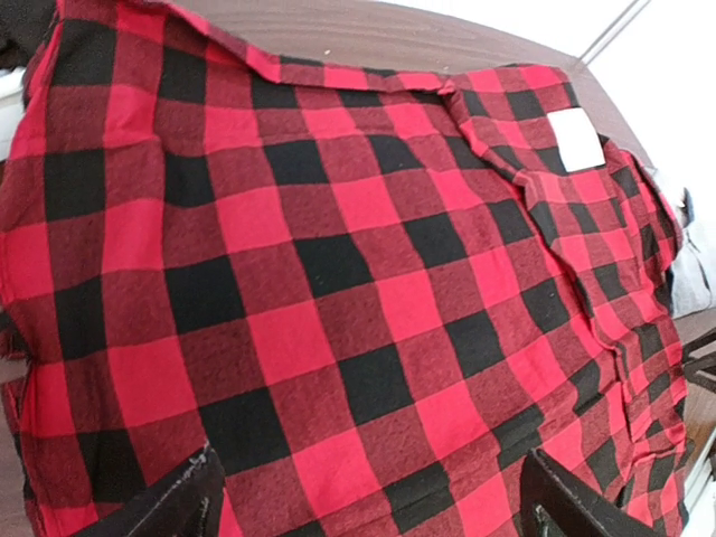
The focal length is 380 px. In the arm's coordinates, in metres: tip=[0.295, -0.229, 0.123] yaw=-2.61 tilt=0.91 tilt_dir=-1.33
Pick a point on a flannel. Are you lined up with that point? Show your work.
Flannel: pixel (347, 274)
Going straight down, the gripper lands at: (301, 456)
Offset right in the image ≈ 0.021 m
Offset up in the image ≈ 0.109 m
Image right, in the arm's axes = (cos(yaw), sin(yaw)) = (cos(-2.61), sin(-2.61)) = (-0.862, -0.507)
Image up, in the arm's axes = (-sin(yaw), cos(yaw)) = (0.507, -0.862)
Move = offset right × image right + offset up × image up = 0.021 × (-0.862, -0.507) + 0.109 × (0.507, -0.862) = (0.037, -0.105) m
Target = tip + move = (0.295, -0.229) + (0.037, -0.105) = (0.332, -0.334) m
Length of the move = √(0.037² + (-0.105)²) = 0.111 m
Lined up (within 0.02 m)? 0.111 ≥ 0.02, so no
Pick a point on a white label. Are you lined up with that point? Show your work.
White label: pixel (577, 140)
Going straight down, the gripper lands at: (301, 456)
Offset right in the image ≈ 0.268 m
Offset up in the image ≈ 0.300 m
Image right, in the arm's axes = (cos(yaw), sin(yaw)) = (cos(-2.61), sin(-2.61)) = (-0.862, -0.507)
Image up, in the arm's axes = (-sin(yaw), cos(yaw)) = (0.507, -0.862)
Move = offset right × image right + offset up × image up = 0.268 × (-0.862, -0.507) + 0.300 × (0.507, -0.862) = (-0.079, -0.394) m
Target = tip + move = (0.295, -0.229) + (-0.079, -0.394) = (0.216, -0.623) m
Length of the move = √((-0.079)² + (-0.394)²) = 0.402 m
Lined up (within 0.02 m)? 0.402 ≥ 0.02, so no
